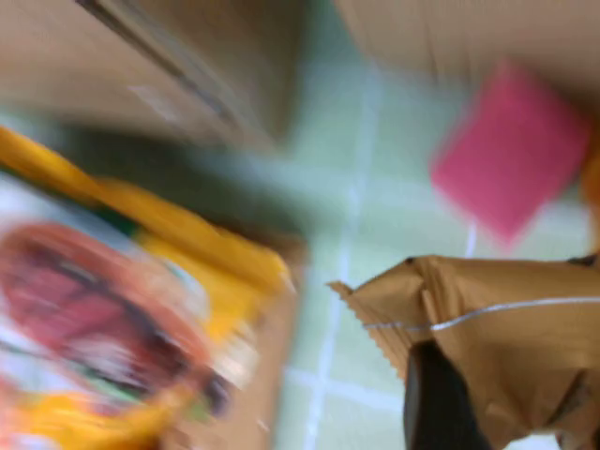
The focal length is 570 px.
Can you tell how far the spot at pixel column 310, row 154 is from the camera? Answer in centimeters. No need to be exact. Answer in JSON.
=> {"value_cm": 27}
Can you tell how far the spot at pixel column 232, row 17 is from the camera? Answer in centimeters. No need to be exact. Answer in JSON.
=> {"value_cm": 19}
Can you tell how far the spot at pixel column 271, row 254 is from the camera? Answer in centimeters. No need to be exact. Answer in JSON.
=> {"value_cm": 25}
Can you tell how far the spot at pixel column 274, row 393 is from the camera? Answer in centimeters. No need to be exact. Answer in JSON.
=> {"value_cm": 25}
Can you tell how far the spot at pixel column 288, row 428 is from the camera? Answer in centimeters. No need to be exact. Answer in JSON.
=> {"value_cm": 26}
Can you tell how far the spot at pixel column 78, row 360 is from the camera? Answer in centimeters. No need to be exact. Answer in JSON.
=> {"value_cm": 20}
